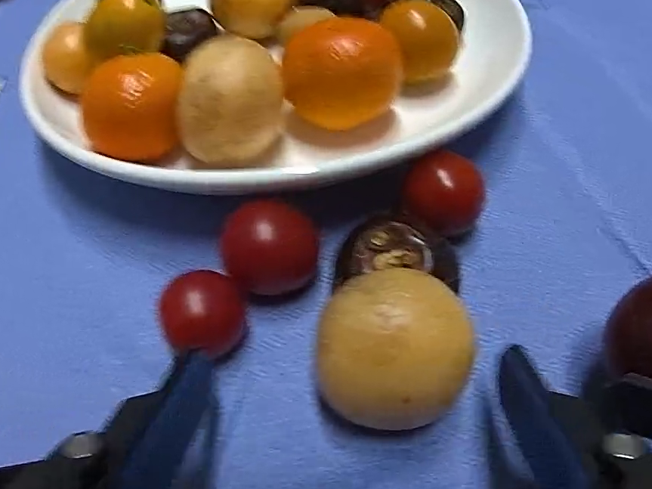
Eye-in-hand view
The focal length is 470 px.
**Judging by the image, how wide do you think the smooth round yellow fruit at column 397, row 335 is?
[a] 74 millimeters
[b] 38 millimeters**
[b] 38 millimeters

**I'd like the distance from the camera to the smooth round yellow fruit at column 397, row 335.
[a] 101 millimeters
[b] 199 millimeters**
[a] 101 millimeters

